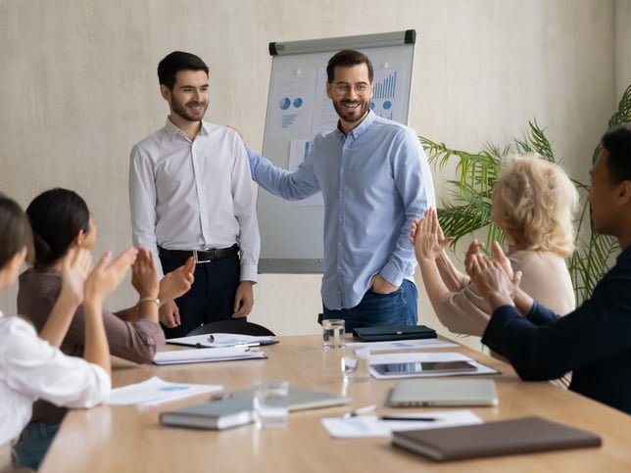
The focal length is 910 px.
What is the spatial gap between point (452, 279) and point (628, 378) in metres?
1.36

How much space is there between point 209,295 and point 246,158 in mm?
747

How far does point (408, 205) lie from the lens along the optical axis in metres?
4.14

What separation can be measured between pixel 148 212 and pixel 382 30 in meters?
2.27

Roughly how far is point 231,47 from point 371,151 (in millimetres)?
1979

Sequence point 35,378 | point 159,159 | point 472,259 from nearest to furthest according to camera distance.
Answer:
point 35,378, point 472,259, point 159,159

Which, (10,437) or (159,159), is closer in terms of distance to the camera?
(10,437)

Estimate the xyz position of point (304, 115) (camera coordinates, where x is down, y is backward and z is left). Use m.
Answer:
(-0.68, -5.06, 0.06)

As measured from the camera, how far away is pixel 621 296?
2.10m

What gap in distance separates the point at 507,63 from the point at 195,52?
2040mm

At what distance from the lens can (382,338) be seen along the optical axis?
3.22 meters

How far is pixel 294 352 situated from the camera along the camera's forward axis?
10.1ft

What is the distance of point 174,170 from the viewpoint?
4.46 meters

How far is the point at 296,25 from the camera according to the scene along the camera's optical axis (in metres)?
5.81

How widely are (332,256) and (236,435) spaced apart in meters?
2.44

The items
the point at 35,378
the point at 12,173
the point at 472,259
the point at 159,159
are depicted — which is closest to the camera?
the point at 35,378

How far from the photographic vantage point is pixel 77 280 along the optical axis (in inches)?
92.7

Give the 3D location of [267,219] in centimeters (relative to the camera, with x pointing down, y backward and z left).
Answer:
(-9, -511, 27)

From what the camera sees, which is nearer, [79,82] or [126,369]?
[126,369]

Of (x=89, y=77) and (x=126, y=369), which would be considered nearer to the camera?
(x=126, y=369)

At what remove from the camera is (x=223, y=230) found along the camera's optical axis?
4.49m

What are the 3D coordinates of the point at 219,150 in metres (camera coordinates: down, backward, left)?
(-0.43, -4.57, 0.48)

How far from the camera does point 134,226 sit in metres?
4.39
